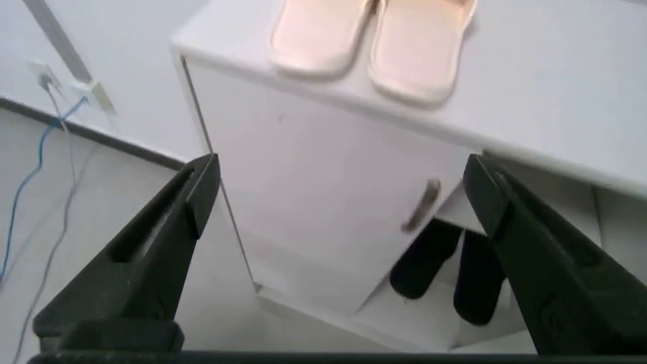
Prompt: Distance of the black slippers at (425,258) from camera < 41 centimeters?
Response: No

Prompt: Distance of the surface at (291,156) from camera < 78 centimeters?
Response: Yes

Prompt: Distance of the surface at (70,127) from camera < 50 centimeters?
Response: No

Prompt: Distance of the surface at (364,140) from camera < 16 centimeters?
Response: No

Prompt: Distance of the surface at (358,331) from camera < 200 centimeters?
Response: Yes

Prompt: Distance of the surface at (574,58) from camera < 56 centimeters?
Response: Yes

